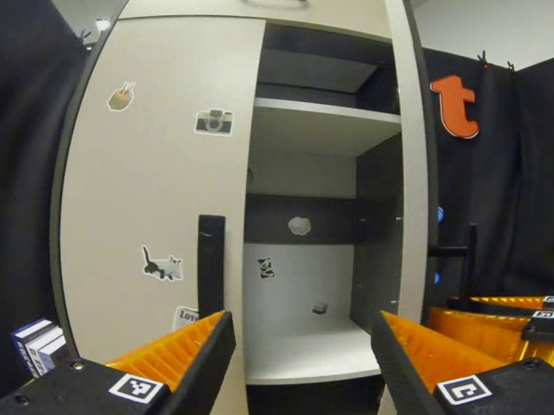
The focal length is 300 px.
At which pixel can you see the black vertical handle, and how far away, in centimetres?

(211,263), 32 centimeters

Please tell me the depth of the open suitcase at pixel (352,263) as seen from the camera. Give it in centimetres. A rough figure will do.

I'd need a view that shows the open suitcase, and this one doesn't.

